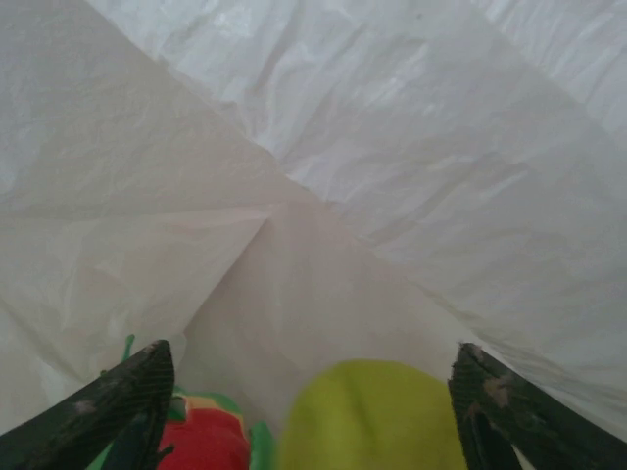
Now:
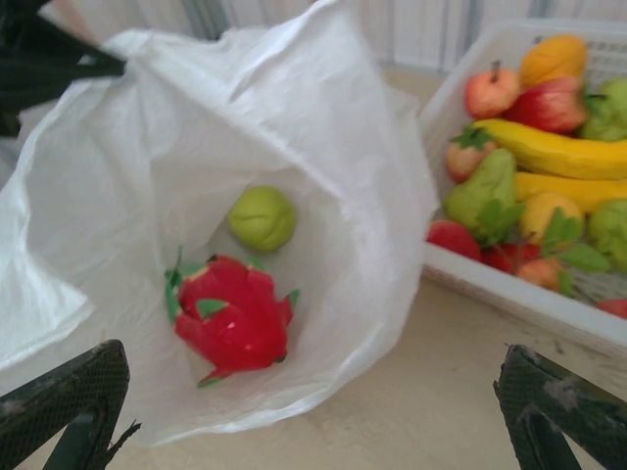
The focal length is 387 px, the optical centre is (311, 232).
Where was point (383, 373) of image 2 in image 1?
out of view
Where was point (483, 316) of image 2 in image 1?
out of view
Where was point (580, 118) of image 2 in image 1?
out of view
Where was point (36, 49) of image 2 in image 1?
out of view
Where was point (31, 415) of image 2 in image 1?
on the gripper
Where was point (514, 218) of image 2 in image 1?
out of view
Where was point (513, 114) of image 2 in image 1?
out of view
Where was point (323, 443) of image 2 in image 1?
out of view
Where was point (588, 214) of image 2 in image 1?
out of view
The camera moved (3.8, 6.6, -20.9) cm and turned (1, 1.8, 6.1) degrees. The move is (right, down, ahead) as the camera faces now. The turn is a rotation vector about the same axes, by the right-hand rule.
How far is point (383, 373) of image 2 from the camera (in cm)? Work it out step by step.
Match in image 1: out of view, so can't triangulate
Estimated depth ≈ 34.2 cm
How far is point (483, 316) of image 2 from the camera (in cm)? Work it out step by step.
Match in image 1: out of view, so can't triangulate
Estimated depth ≈ 35.4 cm
